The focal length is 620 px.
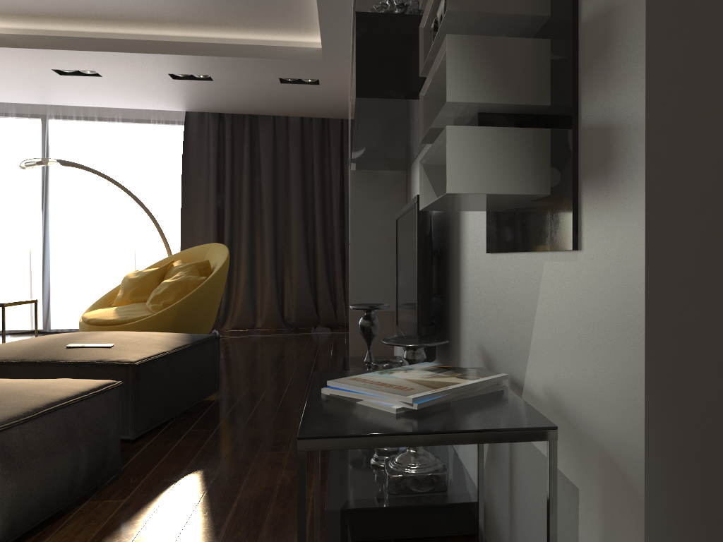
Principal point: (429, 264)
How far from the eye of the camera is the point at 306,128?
742 centimetres

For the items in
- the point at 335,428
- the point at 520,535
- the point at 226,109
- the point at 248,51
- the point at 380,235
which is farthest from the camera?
the point at 226,109

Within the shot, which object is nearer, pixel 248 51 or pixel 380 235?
pixel 380 235

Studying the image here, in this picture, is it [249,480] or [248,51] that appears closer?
[249,480]

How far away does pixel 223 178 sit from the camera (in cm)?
724

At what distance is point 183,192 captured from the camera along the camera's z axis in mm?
7046

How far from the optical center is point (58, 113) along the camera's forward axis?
23.3ft

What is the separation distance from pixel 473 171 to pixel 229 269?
6.48 meters

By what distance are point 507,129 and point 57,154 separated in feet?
24.2

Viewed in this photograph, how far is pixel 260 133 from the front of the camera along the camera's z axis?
7218mm

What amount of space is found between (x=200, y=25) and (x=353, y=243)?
7.41ft

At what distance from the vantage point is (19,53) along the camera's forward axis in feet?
16.3

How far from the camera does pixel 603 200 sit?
1.03 metres

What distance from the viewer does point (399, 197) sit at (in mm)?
4263

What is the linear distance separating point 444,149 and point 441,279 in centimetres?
132

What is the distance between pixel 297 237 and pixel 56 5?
135 inches

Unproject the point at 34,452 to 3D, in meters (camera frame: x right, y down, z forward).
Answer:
(-1.19, 0.56, 1.87)

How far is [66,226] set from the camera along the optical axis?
23.3ft

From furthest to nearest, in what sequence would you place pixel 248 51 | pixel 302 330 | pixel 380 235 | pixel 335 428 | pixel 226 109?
1. pixel 302 330
2. pixel 226 109
3. pixel 248 51
4. pixel 380 235
5. pixel 335 428

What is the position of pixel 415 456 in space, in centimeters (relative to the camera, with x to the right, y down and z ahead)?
(-5, 62, 202)

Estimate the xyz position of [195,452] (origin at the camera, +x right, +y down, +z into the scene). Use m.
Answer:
(-1.03, 0.83, 2.74)

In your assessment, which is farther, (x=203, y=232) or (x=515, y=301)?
(x=203, y=232)

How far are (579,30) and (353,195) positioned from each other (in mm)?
3189
